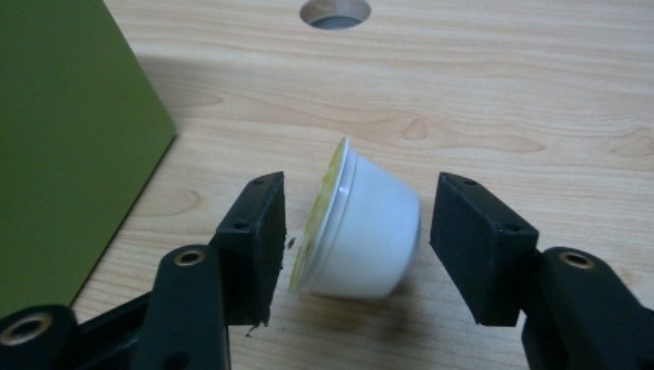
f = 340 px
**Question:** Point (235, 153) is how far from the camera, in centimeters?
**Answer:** About 16.2 centimeters

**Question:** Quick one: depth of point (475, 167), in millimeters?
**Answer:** About 149 millimeters

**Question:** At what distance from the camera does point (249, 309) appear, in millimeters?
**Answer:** About 73 millimeters

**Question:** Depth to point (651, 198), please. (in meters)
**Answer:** About 0.135 meters

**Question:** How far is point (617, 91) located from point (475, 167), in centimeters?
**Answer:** About 9.6 centimeters

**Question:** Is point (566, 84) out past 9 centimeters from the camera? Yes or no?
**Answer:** Yes

